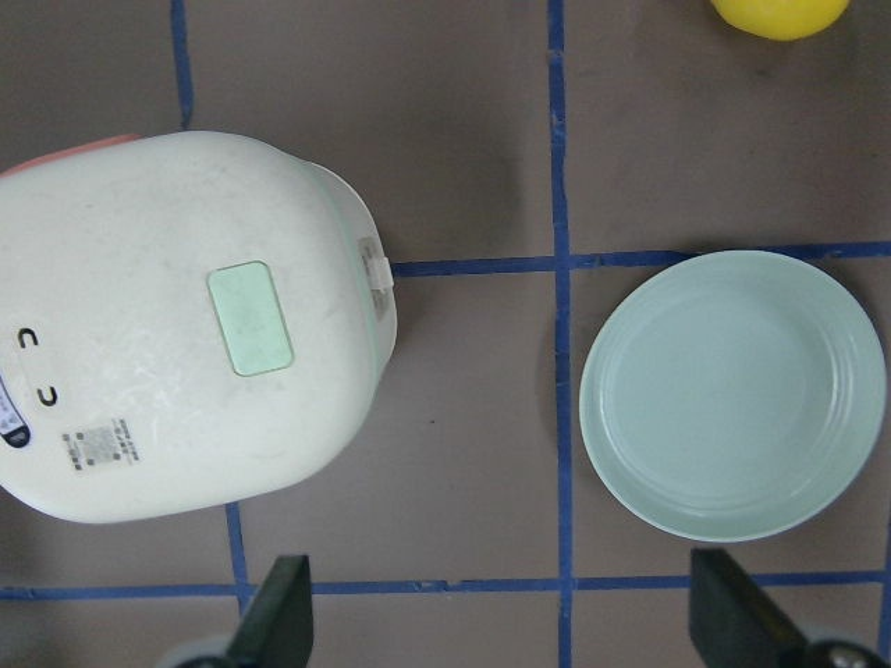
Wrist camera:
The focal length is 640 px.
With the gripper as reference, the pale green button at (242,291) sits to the left.
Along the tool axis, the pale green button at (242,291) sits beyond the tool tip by 0.11 metres.
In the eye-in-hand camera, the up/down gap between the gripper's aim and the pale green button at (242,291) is 0.07 metres up.
